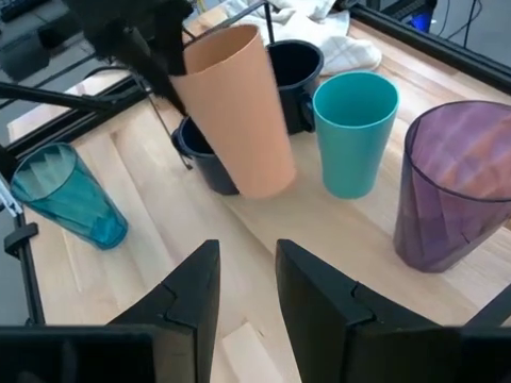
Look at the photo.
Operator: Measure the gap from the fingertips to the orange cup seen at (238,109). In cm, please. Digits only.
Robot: 16.7
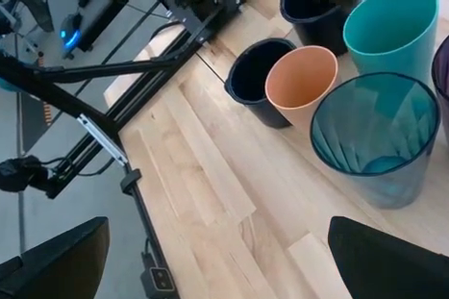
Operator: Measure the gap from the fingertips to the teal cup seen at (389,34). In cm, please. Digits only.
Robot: 35.2
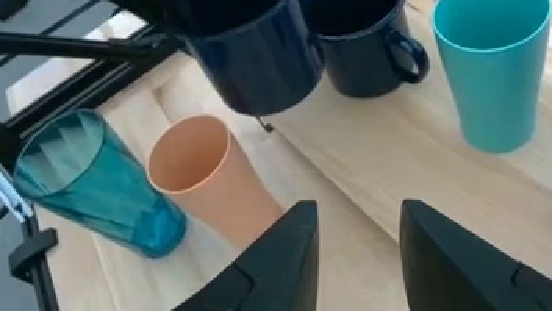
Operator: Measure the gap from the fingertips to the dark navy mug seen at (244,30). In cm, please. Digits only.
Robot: 23.7
